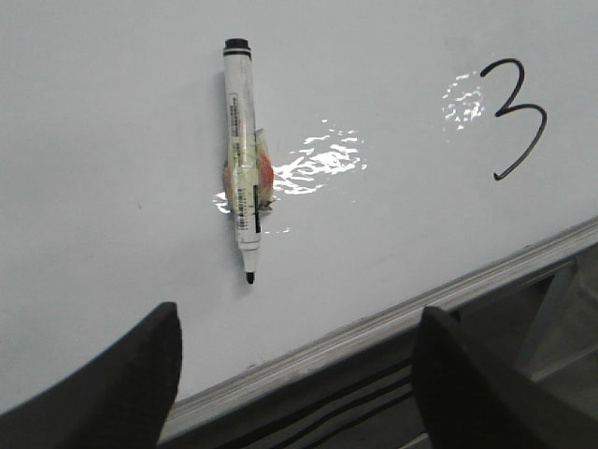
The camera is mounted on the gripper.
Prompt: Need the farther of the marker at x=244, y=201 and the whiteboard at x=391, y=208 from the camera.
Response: the whiteboard

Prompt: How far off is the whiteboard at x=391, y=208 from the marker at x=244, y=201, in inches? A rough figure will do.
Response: 4 inches

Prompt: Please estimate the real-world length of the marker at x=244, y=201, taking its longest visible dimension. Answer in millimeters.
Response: 133 millimeters

